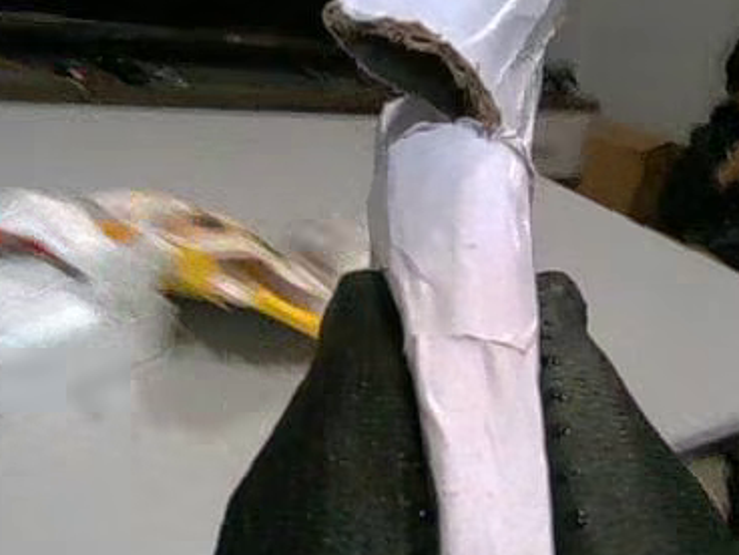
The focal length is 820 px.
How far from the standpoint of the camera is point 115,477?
0.40 meters

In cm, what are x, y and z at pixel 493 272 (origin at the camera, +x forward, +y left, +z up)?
(7.3, -1.1, 0.0)

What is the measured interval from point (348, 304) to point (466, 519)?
0.077ft

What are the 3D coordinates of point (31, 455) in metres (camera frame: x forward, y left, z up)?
(0.398, 0.162, -0.085)

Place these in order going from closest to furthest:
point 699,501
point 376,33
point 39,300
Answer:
point 699,501 → point 376,33 → point 39,300

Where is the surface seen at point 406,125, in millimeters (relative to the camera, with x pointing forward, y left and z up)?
(88, -4, 16)

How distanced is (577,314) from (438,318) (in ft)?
0.05

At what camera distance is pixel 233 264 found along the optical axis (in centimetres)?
48.0

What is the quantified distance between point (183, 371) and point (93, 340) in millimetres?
59

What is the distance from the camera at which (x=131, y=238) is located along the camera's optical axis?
506mm

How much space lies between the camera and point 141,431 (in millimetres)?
431

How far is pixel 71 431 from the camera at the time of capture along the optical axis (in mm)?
420

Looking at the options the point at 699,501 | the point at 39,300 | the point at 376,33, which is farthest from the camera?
the point at 39,300

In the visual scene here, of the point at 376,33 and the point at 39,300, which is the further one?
the point at 39,300

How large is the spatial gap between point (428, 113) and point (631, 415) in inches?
1.53

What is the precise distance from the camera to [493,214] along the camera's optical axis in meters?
0.08

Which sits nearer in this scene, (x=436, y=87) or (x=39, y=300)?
(x=436, y=87)

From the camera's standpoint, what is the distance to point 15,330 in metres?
0.43

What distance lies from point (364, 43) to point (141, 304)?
1.312ft

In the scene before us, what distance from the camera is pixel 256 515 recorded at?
2.39 inches

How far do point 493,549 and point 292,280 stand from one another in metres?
0.42

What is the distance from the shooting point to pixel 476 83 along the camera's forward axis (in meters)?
0.09
